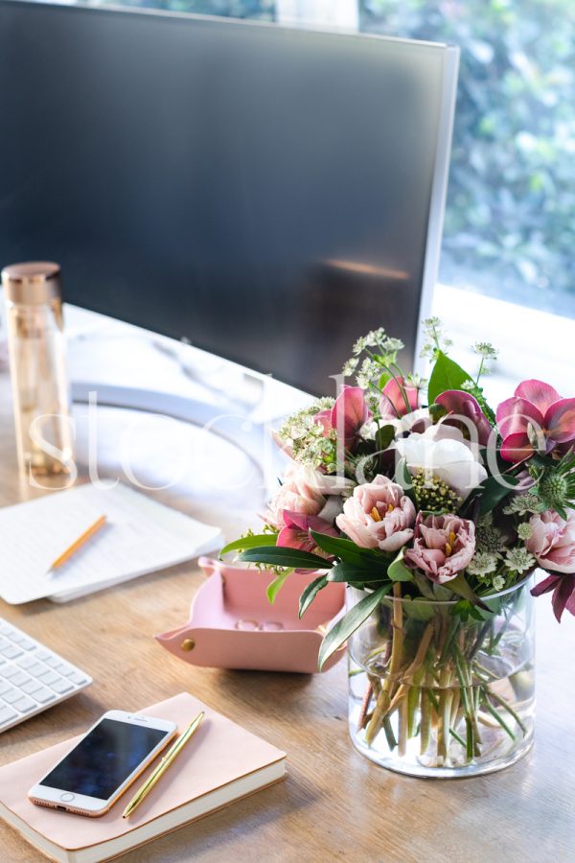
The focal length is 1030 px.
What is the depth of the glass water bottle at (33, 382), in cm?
135.2
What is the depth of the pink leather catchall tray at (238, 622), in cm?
96.7
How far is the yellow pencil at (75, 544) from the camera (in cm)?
116.8
